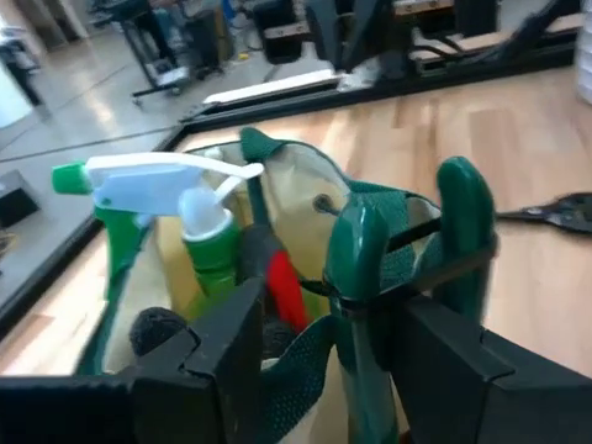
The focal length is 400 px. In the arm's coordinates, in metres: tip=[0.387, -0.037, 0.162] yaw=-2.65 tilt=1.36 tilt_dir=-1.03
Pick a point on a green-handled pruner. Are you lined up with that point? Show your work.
Green-handled pruner: at (571, 213)
Going straight down, the gripper lands at: (333, 334)
Offset right in the picture ≈ 0.181 m
Offset up in the picture ≈ 0.175 m
Picture right, in the arm's axes = (cos(yaw), sin(yaw)) = (cos(-2.65), sin(-2.65)) = (-0.882, -0.472)
Picture up, in the arm's axes = (-sin(yaw), cos(yaw)) = (0.472, -0.882)
Move = offset right * picture right + offset up * picture up = 0.181 * (-0.882, -0.472) + 0.175 * (0.472, -0.882) = (-0.077, -0.240) m
Goal = tip + move = (0.387, -0.037) + (-0.077, -0.240) = (0.310, -0.277) m
Distance to move = sqrt((-0.077)^2 + (-0.240)^2) = 0.252 m
Lined up (within 0.02 m)? 0.252 >= 0.02, so no
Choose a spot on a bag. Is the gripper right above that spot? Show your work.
Bag: at (295, 398)
Going straight down, the gripper lands at: (333, 334)
Offset right in the picture ≈ -0.014 m
Offset up in the picture ≈ -0.012 m
Picture right, in the arm's axes = (cos(yaw), sin(yaw)) = (cos(-2.65), sin(-2.65)) = (-0.882, -0.472)
Picture up, in the arm's axes = (-sin(yaw), cos(yaw)) = (0.472, -0.882)
Move = offset right * picture right + offset up * picture up = -0.014 * (-0.882, -0.472) + (-0.012) * (0.472, -0.882) = (0.007, 0.017) m
Goal = tip + move = (0.387, -0.037) + (0.007, 0.017) = (0.394, -0.020) m
Distance to move = sqrt(0.007^2 + 0.017^2) = 0.018 m
Lined up (within 0.02 m)? 0.018 < 0.02, so yes
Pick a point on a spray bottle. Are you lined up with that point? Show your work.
Spray bottle: at (143, 185)
Going straight down, the gripper lands at: (333, 334)
Offset right in the picture ≈ -0.077 m
Offset up in the picture ≈ 0.085 m
Picture right, in the arm's axes = (cos(yaw), sin(yaw)) = (cos(-2.65), sin(-2.65)) = (-0.882, -0.472)
Picture up, in the arm's axes = (-sin(yaw), cos(yaw)) = (0.472, -0.882)
Move = offset right * picture right + offset up * picture up = -0.077 * (-0.882, -0.472) + 0.085 * (0.472, -0.882) = (0.108, -0.039) m
Goal = tip + move = (0.387, -0.037) + (0.108, -0.039) = (0.495, -0.076) m
Distance to move = sqrt(0.108^2 + (-0.039)^2) = 0.115 m
Lined up (within 0.02 m)? 0.115 >= 0.02, so no
